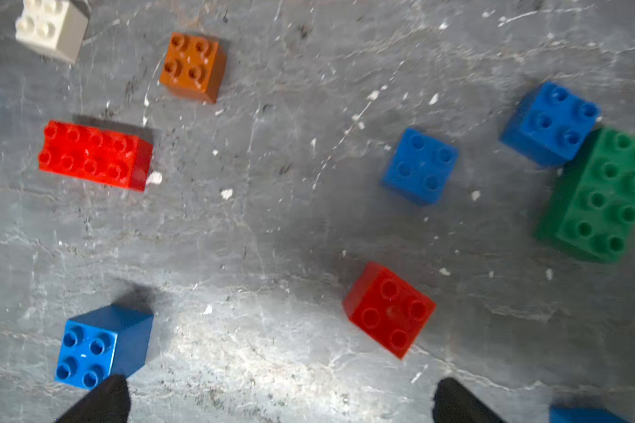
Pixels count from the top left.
The long red brick @ <95, 154> lies roughly 182 millimeters from the fingertips.
The long green brick @ <602, 196> lies roughly 189 millimeters from the fingertips.
The red square brick @ <389, 309> lies roughly 80 millimeters from the fingertips.
